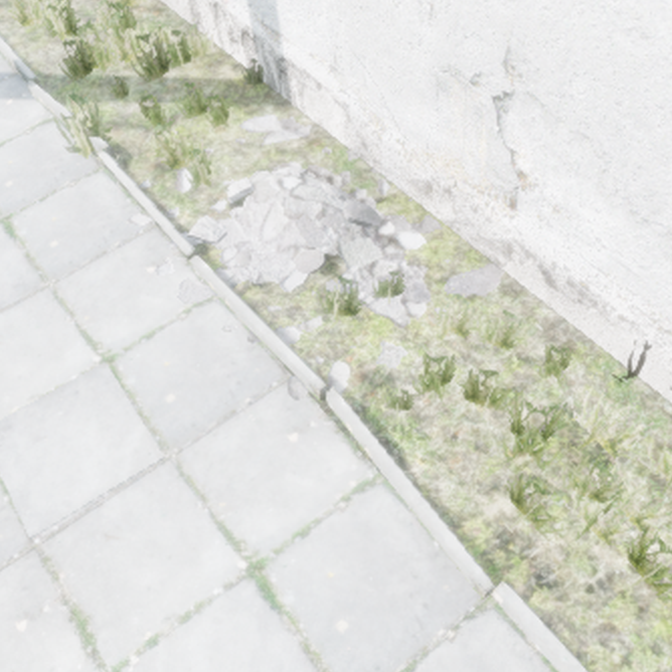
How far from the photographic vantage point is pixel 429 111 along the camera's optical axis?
4824mm

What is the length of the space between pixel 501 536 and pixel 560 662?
778 millimetres

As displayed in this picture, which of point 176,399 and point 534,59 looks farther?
point 176,399

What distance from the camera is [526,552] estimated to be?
3.69m

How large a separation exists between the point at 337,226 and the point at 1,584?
346 cm

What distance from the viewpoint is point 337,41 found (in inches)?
210

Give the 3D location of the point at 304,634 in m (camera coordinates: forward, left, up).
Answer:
(3.48, 0.18, -1.72)

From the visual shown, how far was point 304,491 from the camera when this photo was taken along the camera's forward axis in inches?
158

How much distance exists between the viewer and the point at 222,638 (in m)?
3.50

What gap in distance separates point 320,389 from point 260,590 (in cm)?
137

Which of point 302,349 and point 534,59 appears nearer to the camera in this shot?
point 534,59

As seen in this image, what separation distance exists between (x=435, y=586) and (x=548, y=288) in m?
2.29

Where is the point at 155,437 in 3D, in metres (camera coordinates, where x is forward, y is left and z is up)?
(4.35, 1.24, -0.72)

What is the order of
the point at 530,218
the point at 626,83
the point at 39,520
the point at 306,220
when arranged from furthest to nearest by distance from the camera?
the point at 306,220, the point at 530,218, the point at 39,520, the point at 626,83

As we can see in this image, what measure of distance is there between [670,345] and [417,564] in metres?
2.05

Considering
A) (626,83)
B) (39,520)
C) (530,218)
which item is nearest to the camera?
(626,83)

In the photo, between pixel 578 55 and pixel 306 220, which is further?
pixel 306 220

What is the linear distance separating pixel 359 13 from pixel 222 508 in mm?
3596

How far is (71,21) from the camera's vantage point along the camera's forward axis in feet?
24.3

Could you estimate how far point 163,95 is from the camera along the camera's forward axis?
673cm

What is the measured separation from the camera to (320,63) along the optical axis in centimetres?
569

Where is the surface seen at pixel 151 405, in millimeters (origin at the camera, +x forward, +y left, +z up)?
(4510, 1304, -514)

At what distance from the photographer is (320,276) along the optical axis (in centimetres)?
513
